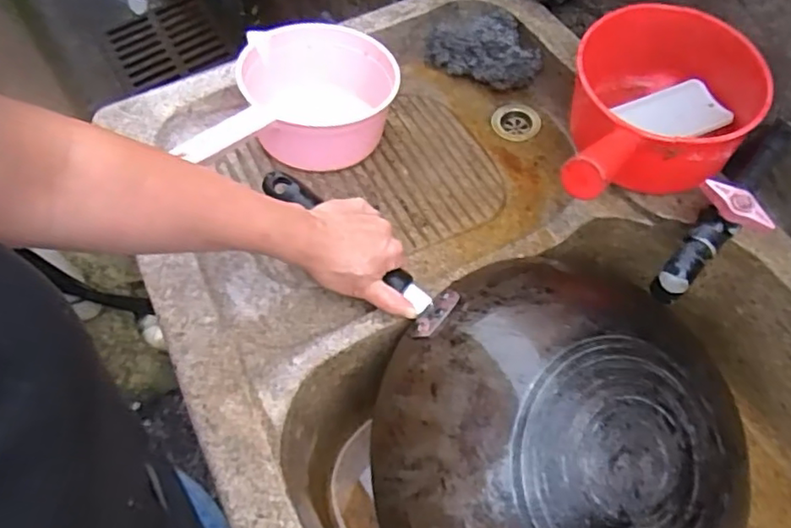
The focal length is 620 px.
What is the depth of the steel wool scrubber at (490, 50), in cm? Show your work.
Edge pixels: (429, 30), (542, 67)
Actual size ≈ 15.2 cm
Apparent size = √((542 - 429)² + (67 - 30)²) = 119 px
Distance from the camera = focal length · actual size / apparent size = 620 · 15.2 / 119 = 79.2 cm
